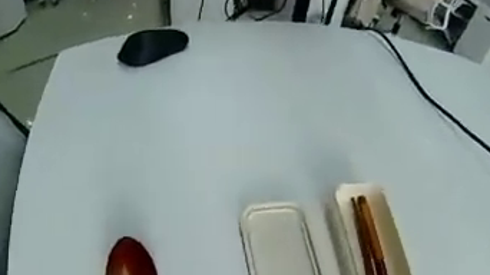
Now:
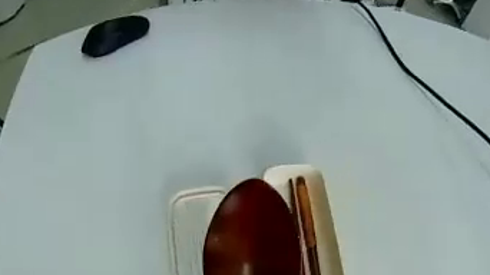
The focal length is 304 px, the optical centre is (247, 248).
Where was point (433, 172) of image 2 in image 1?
[462, 192]
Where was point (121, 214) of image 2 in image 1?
[186, 227]
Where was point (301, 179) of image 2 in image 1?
[362, 198]
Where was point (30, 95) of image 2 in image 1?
[61, 99]
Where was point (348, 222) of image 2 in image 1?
[403, 238]
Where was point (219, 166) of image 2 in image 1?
[284, 183]
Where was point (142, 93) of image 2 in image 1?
[192, 106]
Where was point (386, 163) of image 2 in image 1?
[425, 185]
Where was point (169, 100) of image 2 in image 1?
[222, 115]
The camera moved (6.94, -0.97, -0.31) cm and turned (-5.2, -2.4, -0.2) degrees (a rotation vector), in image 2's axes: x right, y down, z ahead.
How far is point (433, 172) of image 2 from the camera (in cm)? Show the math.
Match in image 1: (462, 192)
Lens distortion: too large to triangulate
Depth ≈ 28.2 cm
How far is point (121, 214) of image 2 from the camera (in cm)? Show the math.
Match in image 1: (186, 227)
Lens distortion: too large to triangulate
Depth ≈ 24.3 cm
